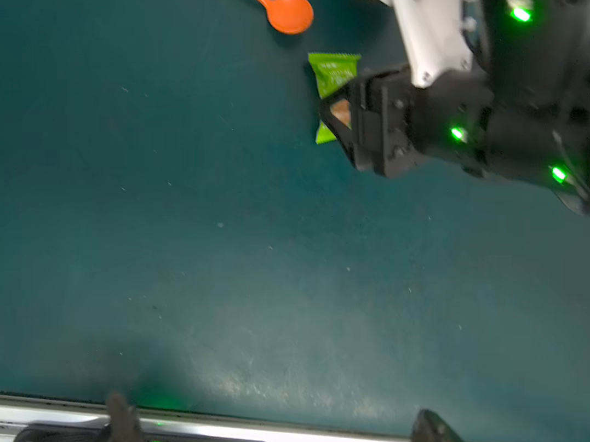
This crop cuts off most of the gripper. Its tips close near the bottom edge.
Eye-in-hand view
How far laterally do the gripper fingers have to travel to be aligned with the orange spoon @ <290, 12> (cm)?
=> Right by 1.1 centimetres
Would moving the gripper 80 centimetres in its pointing direction leave it still before the orange spoon @ <290, 12>?
[A] Yes [B] No
=> [B]
